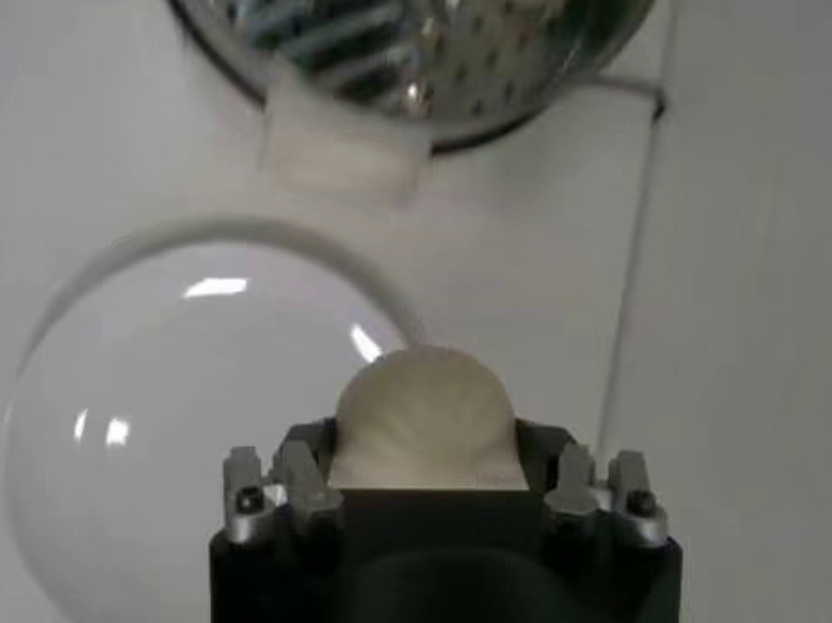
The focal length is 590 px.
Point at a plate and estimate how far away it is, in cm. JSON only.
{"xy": [204, 352], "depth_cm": 46.7}
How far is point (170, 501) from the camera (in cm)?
46.1
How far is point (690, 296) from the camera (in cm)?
58.1
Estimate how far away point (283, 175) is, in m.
0.479
